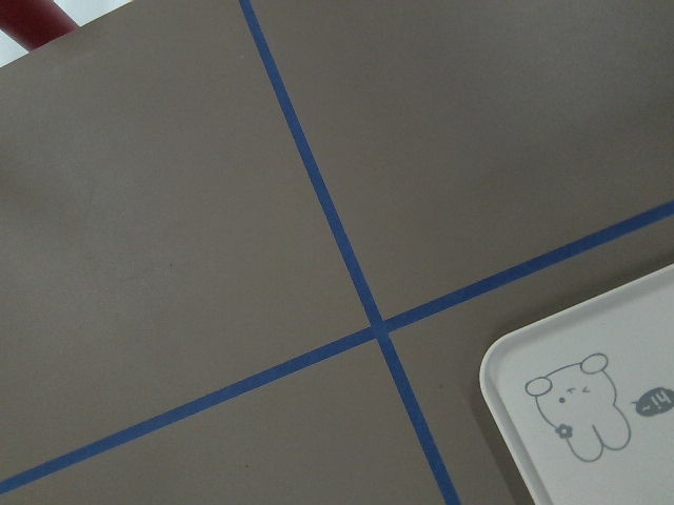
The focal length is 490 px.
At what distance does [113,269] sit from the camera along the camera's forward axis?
428 mm

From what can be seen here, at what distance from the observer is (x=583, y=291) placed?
35.4 centimetres

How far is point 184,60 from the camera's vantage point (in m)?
0.461

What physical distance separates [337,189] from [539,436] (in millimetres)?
237

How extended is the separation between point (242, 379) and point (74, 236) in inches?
8.17

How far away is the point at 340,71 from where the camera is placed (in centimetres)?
42.9

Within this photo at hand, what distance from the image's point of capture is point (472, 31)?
41.5 centimetres

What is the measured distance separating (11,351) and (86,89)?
10.01 inches

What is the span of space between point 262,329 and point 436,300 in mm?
139

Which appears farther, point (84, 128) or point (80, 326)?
point (84, 128)

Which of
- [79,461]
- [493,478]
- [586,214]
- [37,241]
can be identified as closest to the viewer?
[493,478]

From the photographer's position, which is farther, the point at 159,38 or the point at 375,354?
the point at 159,38

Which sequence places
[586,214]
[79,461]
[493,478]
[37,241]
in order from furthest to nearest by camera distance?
[37,241]
[79,461]
[586,214]
[493,478]

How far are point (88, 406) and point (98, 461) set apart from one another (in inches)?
1.75

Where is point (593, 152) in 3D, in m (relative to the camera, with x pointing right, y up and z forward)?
(0.196, 0.079, 0.374)

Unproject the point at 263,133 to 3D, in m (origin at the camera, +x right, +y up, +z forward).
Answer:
(-0.065, 0.107, 0.429)

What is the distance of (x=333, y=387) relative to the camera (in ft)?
1.220

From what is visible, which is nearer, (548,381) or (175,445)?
(548,381)

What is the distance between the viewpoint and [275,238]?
1.334 feet

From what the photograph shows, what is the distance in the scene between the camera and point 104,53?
18.95 inches

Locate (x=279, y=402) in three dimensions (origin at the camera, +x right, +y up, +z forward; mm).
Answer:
(-44, -113, 377)

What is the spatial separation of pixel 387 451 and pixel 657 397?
0.617ft

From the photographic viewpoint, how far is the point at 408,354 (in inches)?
14.46
